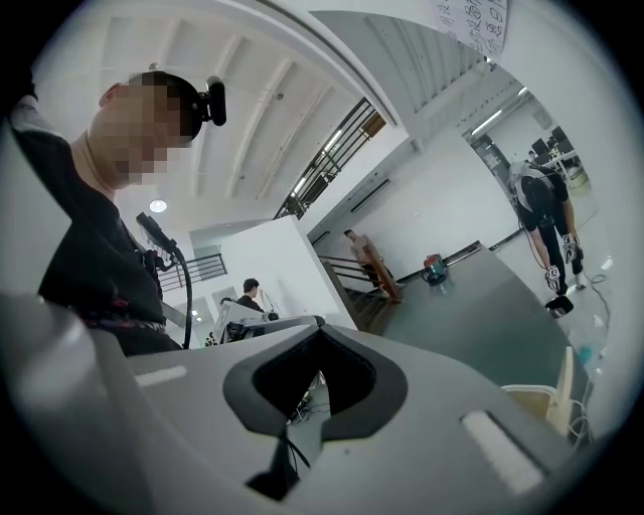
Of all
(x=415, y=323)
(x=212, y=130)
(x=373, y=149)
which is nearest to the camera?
(x=415, y=323)

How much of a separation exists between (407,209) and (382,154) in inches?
57.72

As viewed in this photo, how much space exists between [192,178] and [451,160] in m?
7.483

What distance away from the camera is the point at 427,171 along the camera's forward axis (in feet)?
8.889

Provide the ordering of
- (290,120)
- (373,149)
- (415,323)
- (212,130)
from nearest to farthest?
(415,323) < (373,149) < (212,130) < (290,120)

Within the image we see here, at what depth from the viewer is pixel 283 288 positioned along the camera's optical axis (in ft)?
7.840

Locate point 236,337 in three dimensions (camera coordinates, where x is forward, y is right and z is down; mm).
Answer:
(197, -128, 127)

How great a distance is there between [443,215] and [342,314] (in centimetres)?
300.5

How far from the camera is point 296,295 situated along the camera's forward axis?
2.183m

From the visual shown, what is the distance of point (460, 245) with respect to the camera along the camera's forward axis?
261.9 cm

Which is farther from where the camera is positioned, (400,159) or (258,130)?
(258,130)

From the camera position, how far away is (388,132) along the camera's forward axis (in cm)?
208.0

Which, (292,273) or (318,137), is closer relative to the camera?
(292,273)

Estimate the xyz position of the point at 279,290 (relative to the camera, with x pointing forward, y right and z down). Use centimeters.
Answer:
(249.0, -71.2, 61.2)

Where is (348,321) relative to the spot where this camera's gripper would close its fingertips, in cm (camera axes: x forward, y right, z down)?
(164.3, 33.7, 76.6)

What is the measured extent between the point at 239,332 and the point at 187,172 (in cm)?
634.4

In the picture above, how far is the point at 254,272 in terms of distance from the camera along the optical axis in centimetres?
305.0

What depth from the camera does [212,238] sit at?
497.2 cm

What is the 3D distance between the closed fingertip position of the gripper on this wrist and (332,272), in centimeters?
187.3

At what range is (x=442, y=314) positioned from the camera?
5.101 ft

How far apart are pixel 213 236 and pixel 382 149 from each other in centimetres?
590.9

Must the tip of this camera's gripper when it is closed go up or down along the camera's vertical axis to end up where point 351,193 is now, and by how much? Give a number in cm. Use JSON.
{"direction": "up", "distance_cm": 134.5}

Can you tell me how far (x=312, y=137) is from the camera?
4927mm

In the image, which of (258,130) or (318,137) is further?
(318,137)

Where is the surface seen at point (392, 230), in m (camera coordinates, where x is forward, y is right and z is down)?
(3.506, 1.744, -0.567)

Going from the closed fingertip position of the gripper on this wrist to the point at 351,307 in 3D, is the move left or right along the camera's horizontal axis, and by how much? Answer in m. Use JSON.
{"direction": "right", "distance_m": 0.395}

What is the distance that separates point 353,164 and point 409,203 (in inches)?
61.63
